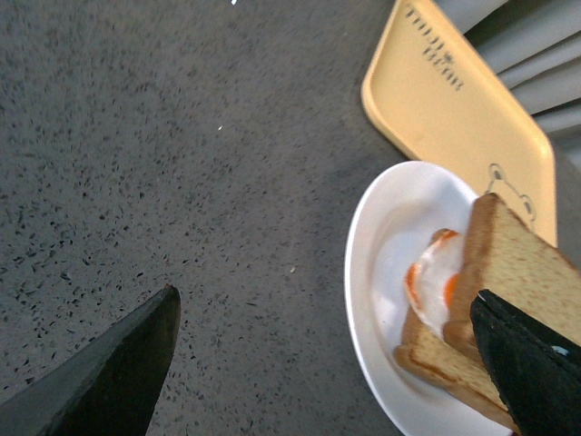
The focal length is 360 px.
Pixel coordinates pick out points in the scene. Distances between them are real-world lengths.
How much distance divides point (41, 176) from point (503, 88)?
502mm

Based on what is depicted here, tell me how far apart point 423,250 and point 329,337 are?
11.3 centimetres

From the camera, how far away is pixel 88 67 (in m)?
0.184

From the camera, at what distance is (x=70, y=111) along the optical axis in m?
0.174

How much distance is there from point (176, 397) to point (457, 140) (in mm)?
345

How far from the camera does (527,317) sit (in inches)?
3.41

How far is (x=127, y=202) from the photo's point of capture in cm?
17.6

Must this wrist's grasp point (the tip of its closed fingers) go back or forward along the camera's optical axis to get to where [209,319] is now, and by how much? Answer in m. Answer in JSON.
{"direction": "forward", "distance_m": 0.081}

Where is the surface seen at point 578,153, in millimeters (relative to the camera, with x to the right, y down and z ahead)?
(441, -107, 548)

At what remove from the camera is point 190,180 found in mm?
198

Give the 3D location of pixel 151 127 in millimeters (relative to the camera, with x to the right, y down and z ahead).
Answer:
(-75, -51, 194)

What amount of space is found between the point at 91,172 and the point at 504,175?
0.411 m

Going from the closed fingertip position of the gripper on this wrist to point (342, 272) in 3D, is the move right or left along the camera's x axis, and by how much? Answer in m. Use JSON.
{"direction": "right", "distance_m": 0.026}

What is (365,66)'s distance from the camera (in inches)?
12.61

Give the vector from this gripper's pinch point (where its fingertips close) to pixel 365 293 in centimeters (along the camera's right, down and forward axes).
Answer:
(3.8, 2.2, 12.2)

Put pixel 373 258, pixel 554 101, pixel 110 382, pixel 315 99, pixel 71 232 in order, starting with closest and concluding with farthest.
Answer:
pixel 110 382
pixel 71 232
pixel 373 258
pixel 315 99
pixel 554 101

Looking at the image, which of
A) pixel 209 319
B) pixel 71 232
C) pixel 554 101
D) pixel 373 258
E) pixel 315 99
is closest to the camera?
pixel 71 232

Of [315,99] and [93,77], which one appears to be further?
[315,99]

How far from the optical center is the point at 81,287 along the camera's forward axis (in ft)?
0.510

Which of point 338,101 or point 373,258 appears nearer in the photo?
point 373,258

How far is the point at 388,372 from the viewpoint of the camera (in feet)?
0.708

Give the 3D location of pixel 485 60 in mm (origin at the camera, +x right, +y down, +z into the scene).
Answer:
(261, -218, 480)

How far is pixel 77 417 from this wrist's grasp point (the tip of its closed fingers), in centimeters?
6.2

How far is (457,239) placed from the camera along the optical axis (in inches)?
10.41

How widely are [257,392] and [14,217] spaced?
13.8cm

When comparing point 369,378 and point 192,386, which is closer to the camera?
point 192,386

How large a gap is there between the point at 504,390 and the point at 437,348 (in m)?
0.159
